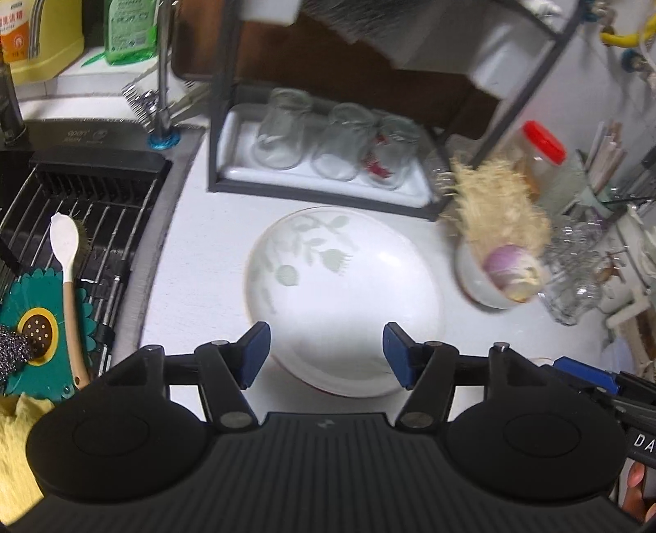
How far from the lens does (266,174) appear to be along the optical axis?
0.323m

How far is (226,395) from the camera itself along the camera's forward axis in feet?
0.229

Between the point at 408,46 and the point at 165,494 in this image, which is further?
the point at 408,46

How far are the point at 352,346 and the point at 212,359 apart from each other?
20.0 cm

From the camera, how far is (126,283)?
0.246 meters

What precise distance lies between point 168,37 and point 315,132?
0.216m

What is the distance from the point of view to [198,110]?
0.373 m

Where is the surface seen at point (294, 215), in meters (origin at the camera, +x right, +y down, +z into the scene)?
(-0.031, -0.041, 0.289)

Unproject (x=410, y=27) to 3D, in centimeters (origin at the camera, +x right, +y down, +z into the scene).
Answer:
(6.9, -19.2, 19.7)

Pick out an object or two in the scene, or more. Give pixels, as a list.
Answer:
- wire drainer (82,212)

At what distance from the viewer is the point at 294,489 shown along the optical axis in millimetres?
41

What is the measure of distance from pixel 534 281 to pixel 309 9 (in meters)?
0.331

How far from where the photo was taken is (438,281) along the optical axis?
350mm

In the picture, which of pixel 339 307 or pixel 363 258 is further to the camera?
pixel 363 258

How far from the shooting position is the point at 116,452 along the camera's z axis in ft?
0.136

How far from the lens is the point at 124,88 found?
31.6 cm

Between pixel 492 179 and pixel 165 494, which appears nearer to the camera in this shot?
pixel 165 494

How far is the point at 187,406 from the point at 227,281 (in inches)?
4.61
